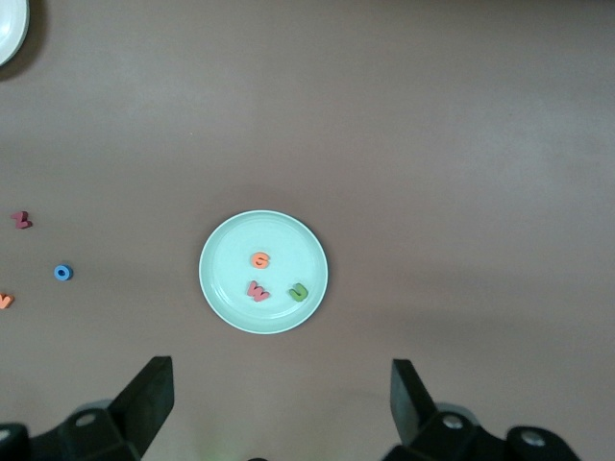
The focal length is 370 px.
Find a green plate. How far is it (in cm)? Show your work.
Location: (226, 252)
Edge pixels: (199, 272), (328, 272)
Span in the image = 328 - 199 = 129 px
Physical span: about 19.9 cm
Distance from the camera = focal length * physical span / span in the image = 370 * 19.9 / 129 = 57.1 cm
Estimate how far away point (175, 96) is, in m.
0.552
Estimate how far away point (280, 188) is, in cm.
57.4
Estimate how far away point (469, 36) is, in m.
0.531
